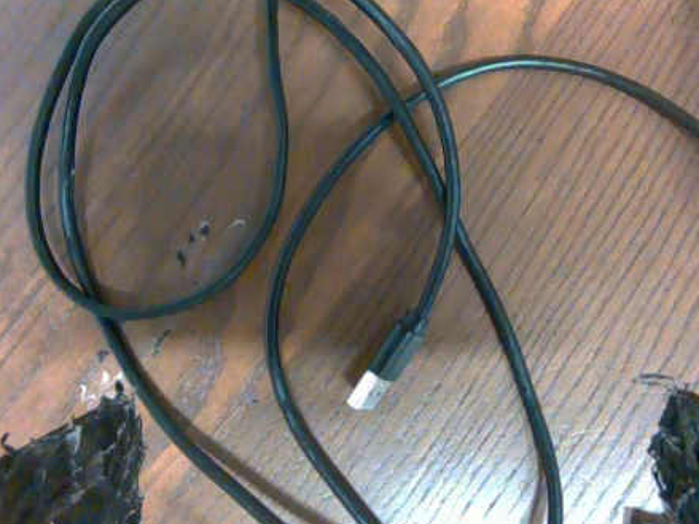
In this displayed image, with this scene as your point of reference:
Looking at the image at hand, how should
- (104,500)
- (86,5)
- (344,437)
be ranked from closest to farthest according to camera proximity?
(104,500)
(344,437)
(86,5)

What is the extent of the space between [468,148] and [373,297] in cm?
6.1

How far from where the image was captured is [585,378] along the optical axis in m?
0.163

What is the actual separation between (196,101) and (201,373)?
0.096m

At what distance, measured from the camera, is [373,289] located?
174 mm

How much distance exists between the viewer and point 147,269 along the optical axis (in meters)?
0.185

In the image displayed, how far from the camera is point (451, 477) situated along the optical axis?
0.165 metres

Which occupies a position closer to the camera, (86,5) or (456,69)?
(456,69)

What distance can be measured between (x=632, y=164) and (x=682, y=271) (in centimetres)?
3.9

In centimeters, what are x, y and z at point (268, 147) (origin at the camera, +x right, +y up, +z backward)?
(-2.8, 4.1, -18.5)

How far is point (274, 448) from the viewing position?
17.3cm

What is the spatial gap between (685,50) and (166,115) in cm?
18.6

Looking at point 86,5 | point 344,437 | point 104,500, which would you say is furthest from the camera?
point 86,5

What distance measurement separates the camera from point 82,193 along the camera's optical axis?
0.627ft

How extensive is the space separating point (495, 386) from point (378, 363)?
41 mm

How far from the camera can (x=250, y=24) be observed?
19.1cm

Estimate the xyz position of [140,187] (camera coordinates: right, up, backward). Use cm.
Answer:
(-7.3, 2.7, -18.9)

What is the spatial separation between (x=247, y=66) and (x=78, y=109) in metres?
0.061

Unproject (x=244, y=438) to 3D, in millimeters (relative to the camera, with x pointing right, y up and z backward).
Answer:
(-34, -58, -174)

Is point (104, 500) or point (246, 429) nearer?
point (104, 500)

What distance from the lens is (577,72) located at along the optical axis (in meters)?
0.173

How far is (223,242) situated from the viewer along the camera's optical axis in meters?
0.183

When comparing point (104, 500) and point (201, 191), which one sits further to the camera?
point (201, 191)
